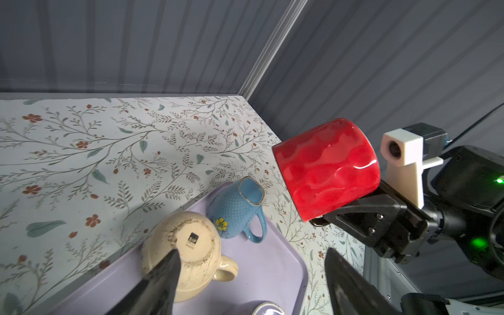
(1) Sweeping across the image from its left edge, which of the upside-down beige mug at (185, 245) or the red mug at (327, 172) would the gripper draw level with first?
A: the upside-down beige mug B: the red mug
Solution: A
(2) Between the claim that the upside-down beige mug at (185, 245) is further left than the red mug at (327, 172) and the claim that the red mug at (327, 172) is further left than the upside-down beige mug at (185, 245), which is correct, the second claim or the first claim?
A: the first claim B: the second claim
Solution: A
